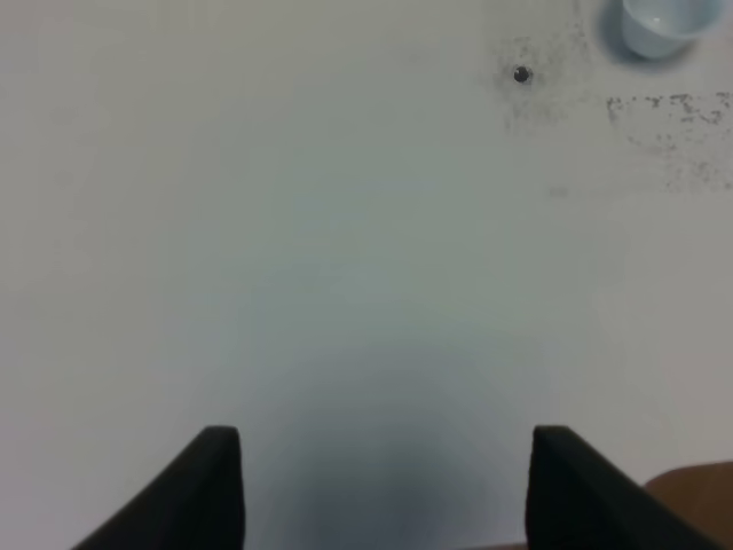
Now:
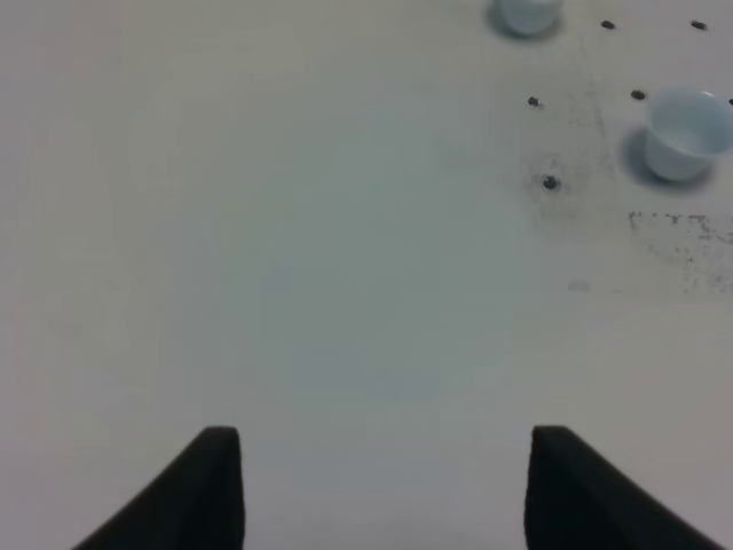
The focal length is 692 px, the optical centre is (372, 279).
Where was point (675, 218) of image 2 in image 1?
[655, 100]
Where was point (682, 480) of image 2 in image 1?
[667, 387]
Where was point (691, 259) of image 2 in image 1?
[673, 147]
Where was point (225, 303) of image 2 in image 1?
[190, 258]
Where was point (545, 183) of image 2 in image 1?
[516, 76]
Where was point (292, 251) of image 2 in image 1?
[253, 191]
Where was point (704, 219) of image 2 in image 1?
[687, 98]
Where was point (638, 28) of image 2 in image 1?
out of view
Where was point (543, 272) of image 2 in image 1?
[520, 181]
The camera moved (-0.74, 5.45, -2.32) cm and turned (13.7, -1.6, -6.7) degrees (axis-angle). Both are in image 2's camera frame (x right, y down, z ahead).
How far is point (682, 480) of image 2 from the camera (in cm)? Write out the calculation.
Same point in image 1: (667, 387)
Lens distortion: small
With the camera's turn undone = (667, 387) rotated by (-13.7, 1.6, 6.7) degrees = (688, 608)
Disparity in y = 608 - 480 = 128 px
Pixels from centre = 608 - 279 = 329 px
Depth = (focal length * move down - pixels from centre * move ahead) / disparity = (692 * 5.45 - 329 * (-2.32)) / 128 = (3771.4 - (-763.28)) / 128 = 4534.68 / 128 = 35.4 cm
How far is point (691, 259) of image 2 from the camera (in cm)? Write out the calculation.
Same point in image 1: (673, 147)
Lens distortion: small
With the camera's turn undone = (673, 147) rotated by (-13.7, 1.6, 6.7) degrees = (697, 350)
Disparity in y = 350 - 259 = 91 px
Pixels from centre = 350 - 279 = 71 px
Depth = (focal length * move down - pixels from centre * move ahead) / disparity = (692 * 5.45 - 71 * (-2.32)) / 91 = (3771.4 - (-164.72)) / 91 = 3936.12 / 91 = 43.3 cm
